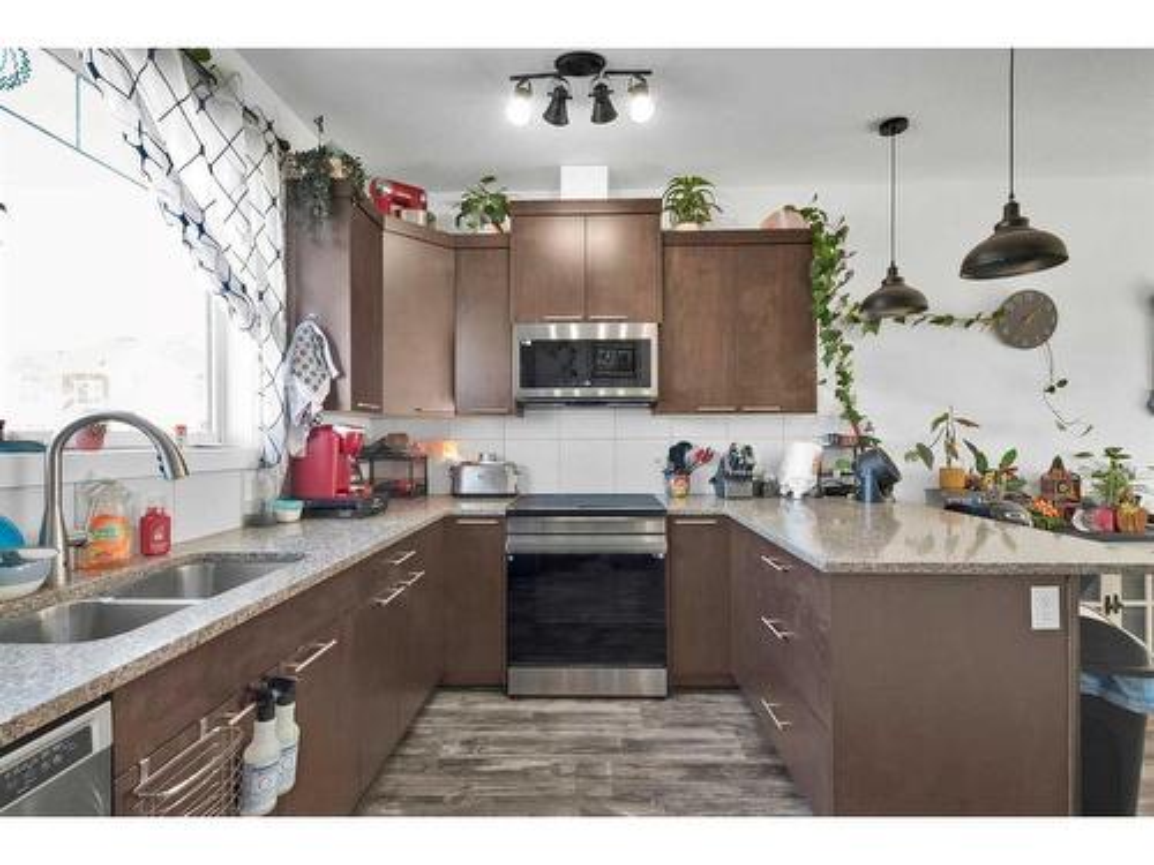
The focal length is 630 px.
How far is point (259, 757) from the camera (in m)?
1.230
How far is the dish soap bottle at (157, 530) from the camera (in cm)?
172.6
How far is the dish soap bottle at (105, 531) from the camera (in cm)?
156.8
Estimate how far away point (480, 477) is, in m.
3.357
